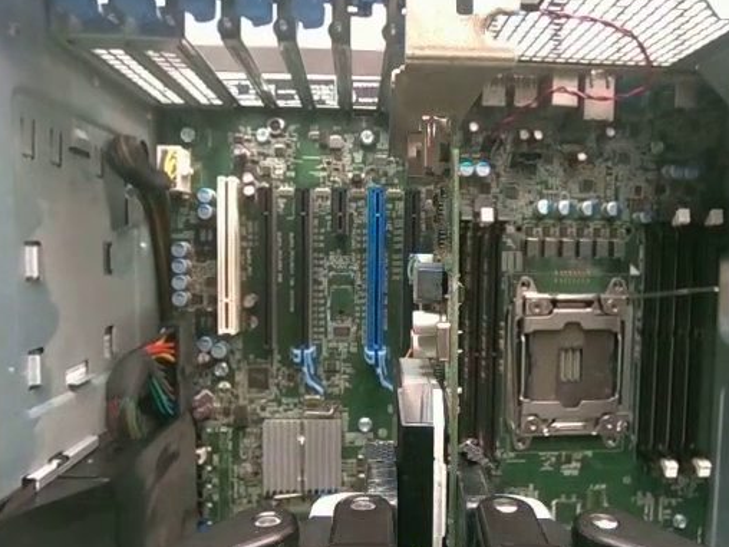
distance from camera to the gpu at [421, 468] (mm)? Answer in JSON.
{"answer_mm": 121}
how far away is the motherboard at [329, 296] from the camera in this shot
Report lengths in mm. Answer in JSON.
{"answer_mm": 325}
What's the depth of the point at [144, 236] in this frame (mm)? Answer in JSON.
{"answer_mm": 307}
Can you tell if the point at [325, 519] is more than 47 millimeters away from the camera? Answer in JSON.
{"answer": true}
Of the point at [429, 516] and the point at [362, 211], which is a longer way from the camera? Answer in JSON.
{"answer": "point at [362, 211]"}
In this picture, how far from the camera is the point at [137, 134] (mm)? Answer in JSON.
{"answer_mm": 297}
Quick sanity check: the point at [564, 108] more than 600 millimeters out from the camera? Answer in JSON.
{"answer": false}
